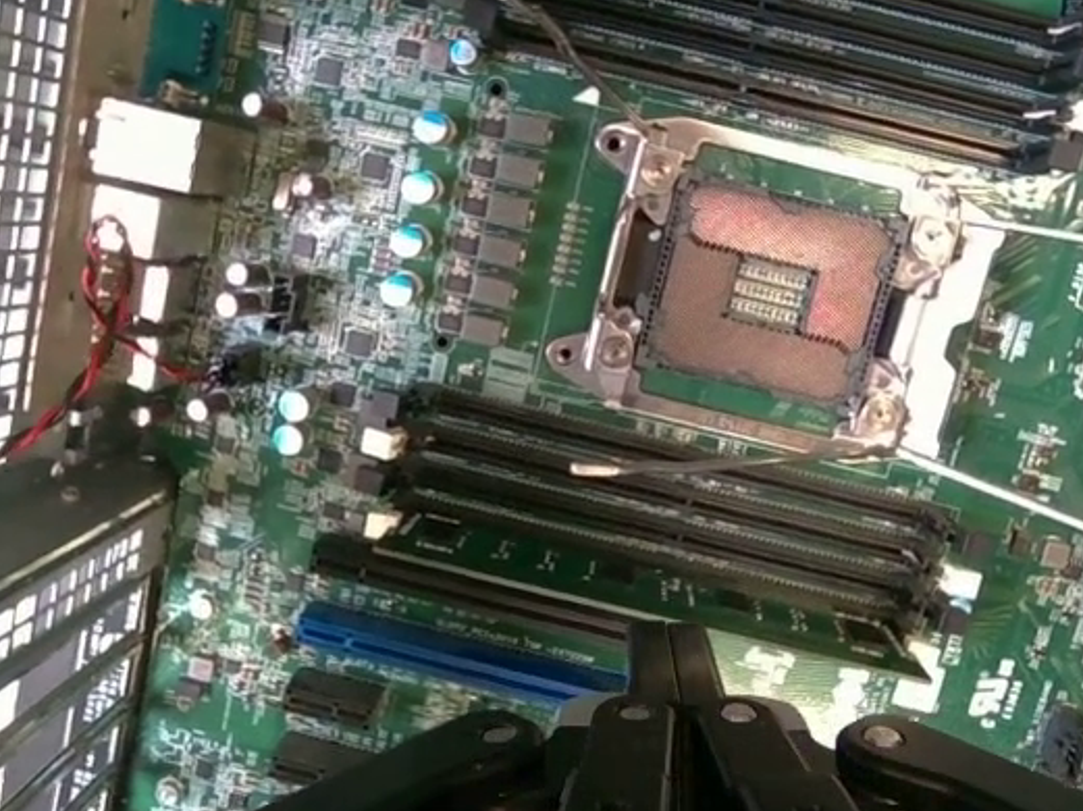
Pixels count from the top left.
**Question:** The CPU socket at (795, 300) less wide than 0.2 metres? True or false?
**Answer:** True.

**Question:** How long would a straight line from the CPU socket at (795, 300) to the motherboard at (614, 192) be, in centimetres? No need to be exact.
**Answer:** I'd say 5 centimetres.

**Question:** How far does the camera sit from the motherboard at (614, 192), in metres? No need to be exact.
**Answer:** About 0.21 metres from the camera.

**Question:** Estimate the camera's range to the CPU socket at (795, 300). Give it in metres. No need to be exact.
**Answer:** Estimated at 0.21 metres.

